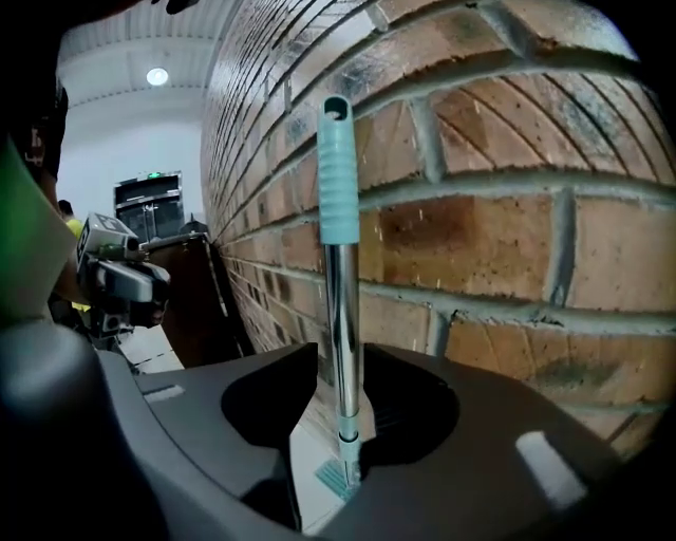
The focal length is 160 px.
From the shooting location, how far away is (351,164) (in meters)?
0.087

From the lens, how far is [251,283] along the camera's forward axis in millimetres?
385

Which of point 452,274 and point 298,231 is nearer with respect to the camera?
point 452,274

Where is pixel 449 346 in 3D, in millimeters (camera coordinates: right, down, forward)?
(64, 46, 77)

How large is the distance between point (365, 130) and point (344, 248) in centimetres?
7.6

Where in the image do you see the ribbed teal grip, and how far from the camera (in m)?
(339, 174), 0.086 m

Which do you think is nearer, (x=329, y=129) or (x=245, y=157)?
(x=329, y=129)

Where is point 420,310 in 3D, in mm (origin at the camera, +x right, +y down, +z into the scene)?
(48, 25, 87)

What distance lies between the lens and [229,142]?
0.319 meters

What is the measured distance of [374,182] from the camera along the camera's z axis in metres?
0.088

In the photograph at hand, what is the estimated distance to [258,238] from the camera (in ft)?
0.851

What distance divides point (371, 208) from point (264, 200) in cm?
17.7

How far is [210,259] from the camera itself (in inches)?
32.29

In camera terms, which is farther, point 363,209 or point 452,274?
point 363,209

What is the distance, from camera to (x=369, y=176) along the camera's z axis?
89 millimetres

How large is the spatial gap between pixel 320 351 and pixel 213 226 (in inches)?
50.14

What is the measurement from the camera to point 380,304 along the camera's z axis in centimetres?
10.8
